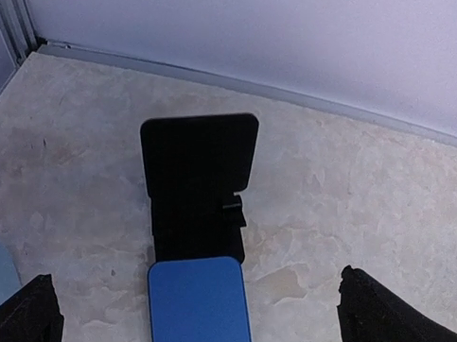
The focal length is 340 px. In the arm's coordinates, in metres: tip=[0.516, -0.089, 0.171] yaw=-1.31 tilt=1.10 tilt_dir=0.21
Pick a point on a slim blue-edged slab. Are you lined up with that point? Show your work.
Slim blue-edged slab: pixel (199, 316)
Spot straight below the gripper: (180, 323)
Error right in the picture ≈ 0.013 m
Error up in the picture ≈ 0.006 m
Picture right, in the arm's axes = (cos(yaw), sin(yaw)) = (cos(-1.31), sin(-1.31)) = (0.258, -0.966)
Picture up, in the arm's axes = (-sin(yaw), cos(yaw)) = (0.966, 0.258)
Move = error right × picture right + error up × picture up = 0.013 × (0.258, -0.966) + 0.006 × (0.966, 0.258) = (0.009, -0.011) m
New position = tip + move = (0.516, -0.089) + (0.009, -0.011) = (0.525, -0.100) m
Distance to move = √(0.009² + (-0.011)²) = 0.014 m
Lined up (within 0.02 m)? 0.014 < 0.02, so yes
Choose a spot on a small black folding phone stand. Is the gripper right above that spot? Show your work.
Small black folding phone stand: pixel (197, 157)
Spot straight below the gripper: (180, 323)
Error right in the picture ≈ 0.007 m
Error up in the picture ≈ 0.091 m
Picture right, in the arm's axes = (cos(yaw), sin(yaw)) = (cos(-1.31), sin(-1.31)) = (0.258, -0.966)
Picture up, in the arm's axes = (-sin(yaw), cos(yaw)) = (0.966, 0.258)
Move = error right × picture right + error up × picture up = 0.007 × (0.258, -0.966) + 0.091 × (0.966, 0.258) = (0.090, 0.017) m
New position = tip + move = (0.516, -0.089) + (0.090, 0.017) = (0.606, -0.072) m
Distance to move = √(0.090² + 0.017²) = 0.092 m
Lined up (within 0.02 m)? 0.092 ≥ 0.02, so no
